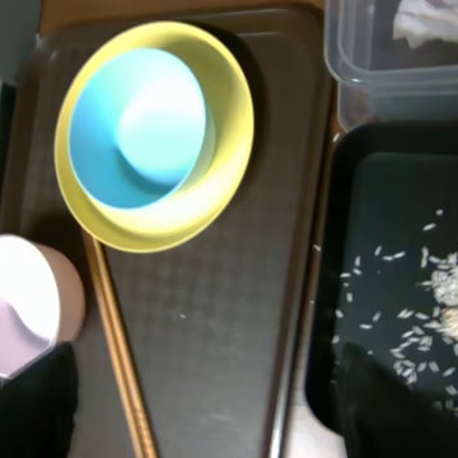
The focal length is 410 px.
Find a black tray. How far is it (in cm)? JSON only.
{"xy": [411, 169], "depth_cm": 26.7}
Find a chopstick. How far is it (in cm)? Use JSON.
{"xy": [102, 281], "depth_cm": 36.4}
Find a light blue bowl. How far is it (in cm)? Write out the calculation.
Pixel: (139, 141)
Edge pixels: (113, 58), (160, 199)
Size in the image = sqrt((160 - 113)^2 + (199 - 58)^2) = 149 px
Physical size ≈ 11.8 cm
Depth = focal length * physical size / size in the image = 410 * 11.8 / 149 = 32.5 cm
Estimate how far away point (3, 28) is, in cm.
38.8
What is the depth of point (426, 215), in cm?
26.2
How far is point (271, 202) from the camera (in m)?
0.306
